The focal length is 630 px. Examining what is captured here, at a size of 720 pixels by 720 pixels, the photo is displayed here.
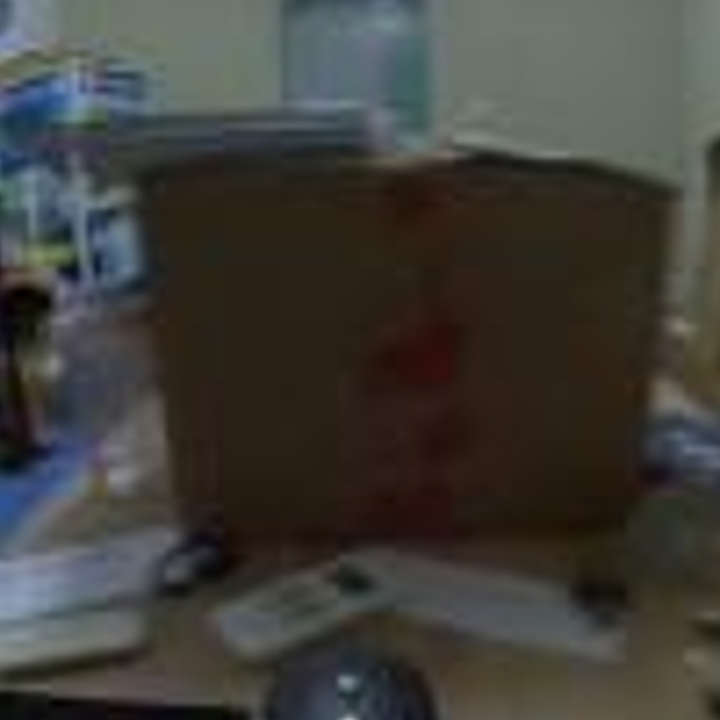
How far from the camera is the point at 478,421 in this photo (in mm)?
478

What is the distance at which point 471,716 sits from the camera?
32.5cm

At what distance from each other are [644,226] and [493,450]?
0.215 metres

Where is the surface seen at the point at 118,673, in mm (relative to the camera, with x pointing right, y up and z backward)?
(-161, -200, -357)

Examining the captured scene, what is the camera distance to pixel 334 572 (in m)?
0.444

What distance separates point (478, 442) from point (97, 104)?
336.2cm

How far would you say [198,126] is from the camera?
1.465 ft

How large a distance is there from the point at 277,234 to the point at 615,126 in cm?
355.2

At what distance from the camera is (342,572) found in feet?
1.457

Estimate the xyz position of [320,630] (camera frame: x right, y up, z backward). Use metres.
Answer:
(-0.026, -0.176, -0.388)

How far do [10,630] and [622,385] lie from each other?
50.8 centimetres

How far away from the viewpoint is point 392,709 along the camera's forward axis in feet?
0.383

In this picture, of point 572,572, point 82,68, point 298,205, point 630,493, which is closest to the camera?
point 298,205

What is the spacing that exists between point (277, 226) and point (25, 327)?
8.919 feet

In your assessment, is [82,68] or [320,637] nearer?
[320,637]

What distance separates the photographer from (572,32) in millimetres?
3218

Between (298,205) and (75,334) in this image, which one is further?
(75,334)

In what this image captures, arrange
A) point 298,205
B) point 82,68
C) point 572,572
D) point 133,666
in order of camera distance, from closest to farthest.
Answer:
point 133,666
point 298,205
point 572,572
point 82,68

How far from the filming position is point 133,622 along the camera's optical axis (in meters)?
0.390

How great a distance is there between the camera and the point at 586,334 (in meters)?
0.464

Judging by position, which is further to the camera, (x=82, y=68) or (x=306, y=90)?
(x=306, y=90)

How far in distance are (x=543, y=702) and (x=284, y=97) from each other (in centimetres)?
372.9

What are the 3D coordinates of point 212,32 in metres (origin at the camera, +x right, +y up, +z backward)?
(-0.871, 2.105, -3.475)
